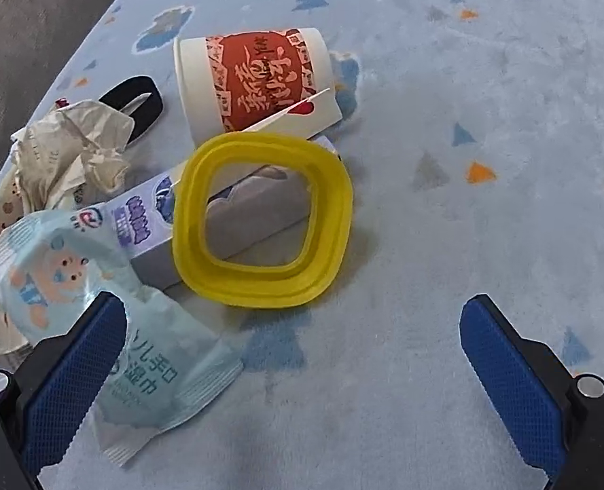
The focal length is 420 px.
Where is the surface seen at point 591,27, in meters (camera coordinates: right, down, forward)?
(0.247, -0.170, 0.252)

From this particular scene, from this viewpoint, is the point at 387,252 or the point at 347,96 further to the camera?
the point at 347,96

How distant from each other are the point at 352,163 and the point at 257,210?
0.213 ft

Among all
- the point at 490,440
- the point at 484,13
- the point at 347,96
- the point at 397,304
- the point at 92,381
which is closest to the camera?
the point at 92,381

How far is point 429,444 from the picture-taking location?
0.470 feet

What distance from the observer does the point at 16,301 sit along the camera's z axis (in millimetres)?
134

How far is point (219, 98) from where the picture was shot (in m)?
0.196

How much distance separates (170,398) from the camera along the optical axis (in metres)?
0.156

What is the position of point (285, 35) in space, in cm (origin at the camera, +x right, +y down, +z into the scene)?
(-0.9, -11.2, 20.5)

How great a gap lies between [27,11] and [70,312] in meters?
0.905

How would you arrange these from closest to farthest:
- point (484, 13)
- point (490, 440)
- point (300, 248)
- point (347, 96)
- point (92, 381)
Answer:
point (92, 381), point (490, 440), point (300, 248), point (347, 96), point (484, 13)

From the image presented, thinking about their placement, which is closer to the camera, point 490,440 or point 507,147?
point 490,440

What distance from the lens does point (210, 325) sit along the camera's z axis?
0.611 ft

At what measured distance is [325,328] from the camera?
17.7cm

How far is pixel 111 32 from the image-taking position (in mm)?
379

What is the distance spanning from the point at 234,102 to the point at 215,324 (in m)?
0.110

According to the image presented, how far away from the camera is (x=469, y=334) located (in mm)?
110

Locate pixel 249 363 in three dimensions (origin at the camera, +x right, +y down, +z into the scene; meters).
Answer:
(-0.022, 0.052, 0.175)

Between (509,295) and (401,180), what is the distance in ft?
0.269

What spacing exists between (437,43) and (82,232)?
0.261m

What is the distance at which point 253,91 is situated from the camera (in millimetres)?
200

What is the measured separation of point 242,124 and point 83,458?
187 millimetres

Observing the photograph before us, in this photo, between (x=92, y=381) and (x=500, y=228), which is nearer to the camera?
(x=92, y=381)
